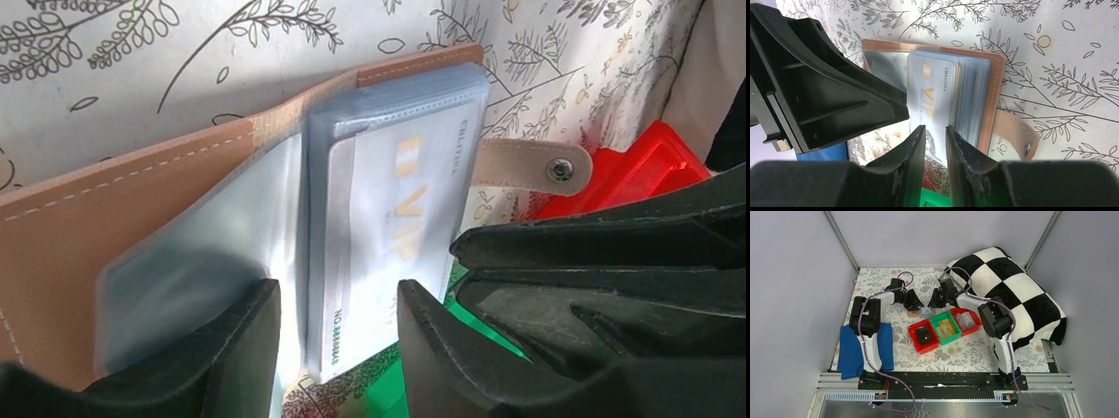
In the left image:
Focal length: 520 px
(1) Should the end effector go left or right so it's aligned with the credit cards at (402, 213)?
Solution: Should be right.
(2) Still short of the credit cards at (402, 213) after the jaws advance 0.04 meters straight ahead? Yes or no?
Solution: No.
